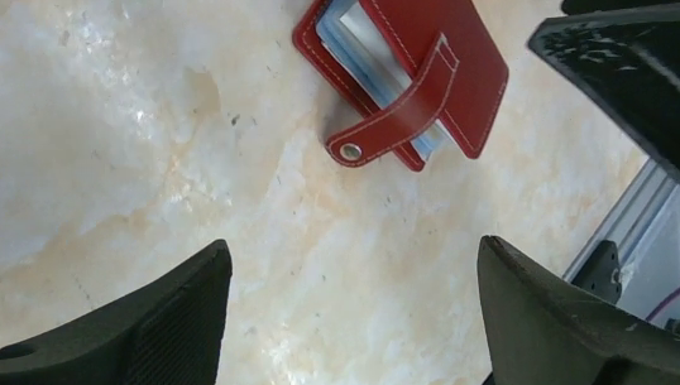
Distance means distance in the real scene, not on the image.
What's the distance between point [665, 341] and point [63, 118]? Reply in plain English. That's roughly 17.4 centimeters.
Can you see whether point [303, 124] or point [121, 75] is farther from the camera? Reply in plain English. Point [303, 124] is farther.
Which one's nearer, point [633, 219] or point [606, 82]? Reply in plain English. I'd say point [606, 82].
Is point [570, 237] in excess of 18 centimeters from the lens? yes
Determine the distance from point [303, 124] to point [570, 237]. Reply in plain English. My estimate is 29.3 centimeters.
